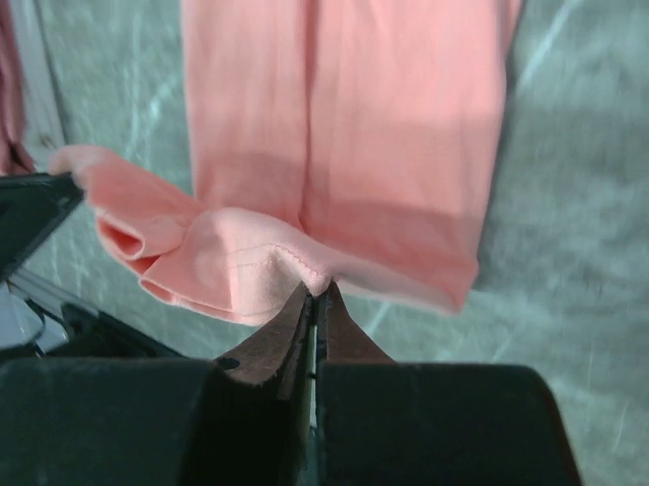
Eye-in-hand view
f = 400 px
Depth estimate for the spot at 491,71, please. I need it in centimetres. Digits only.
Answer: 19.3
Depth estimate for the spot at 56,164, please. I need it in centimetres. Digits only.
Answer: 21.3
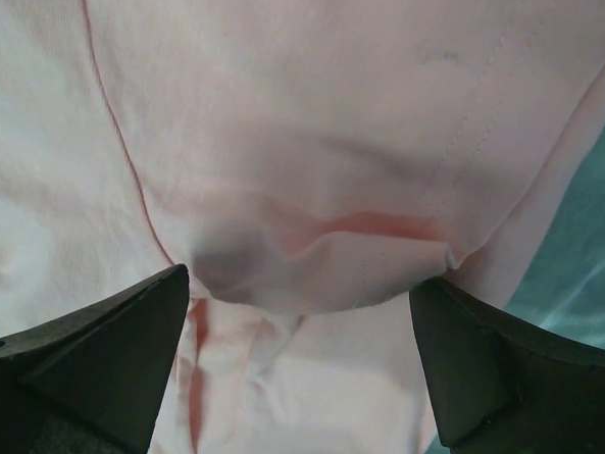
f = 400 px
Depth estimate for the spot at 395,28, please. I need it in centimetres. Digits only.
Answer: 11.4
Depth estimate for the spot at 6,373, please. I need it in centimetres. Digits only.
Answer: 6.3
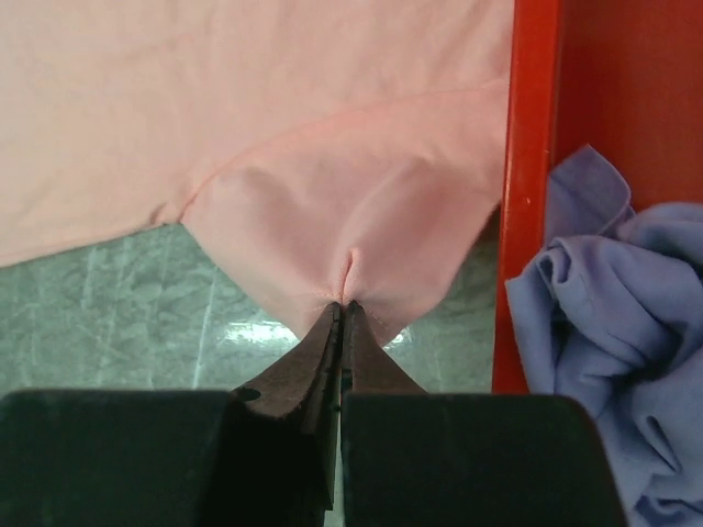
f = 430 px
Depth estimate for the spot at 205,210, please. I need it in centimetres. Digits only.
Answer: 25.5
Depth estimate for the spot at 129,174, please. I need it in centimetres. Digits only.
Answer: 29.0
